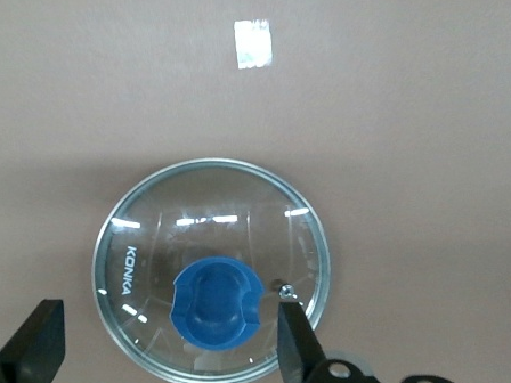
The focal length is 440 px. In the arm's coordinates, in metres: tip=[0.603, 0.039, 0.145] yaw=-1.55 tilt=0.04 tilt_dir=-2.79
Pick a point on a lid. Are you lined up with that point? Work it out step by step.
Lid: pixel (162, 236)
Spot straight below the gripper: (182, 209)
Error right in the picture ≈ -0.015 m
Error up in the picture ≈ -0.020 m
Picture right, in the arm's axes = (cos(yaw), sin(yaw)) = (cos(-1.55), sin(-1.55)) = (0.021, -1.000)
Picture up, in the arm's axes = (-sin(yaw), cos(yaw)) = (1.000, 0.021)
Move = error right × picture right + error up × picture up = -0.015 × (0.021, -1.000) + (-0.020) × (1.000, 0.021) = (-0.020, 0.015) m
Goal = tip + move = (0.603, 0.039) + (-0.020, 0.015) = (0.583, 0.054) m
Distance to move = √((-0.020)² + 0.015²) = 0.025 m
Lined up (within 0.02 m)? 0.025 ≥ 0.02, so no
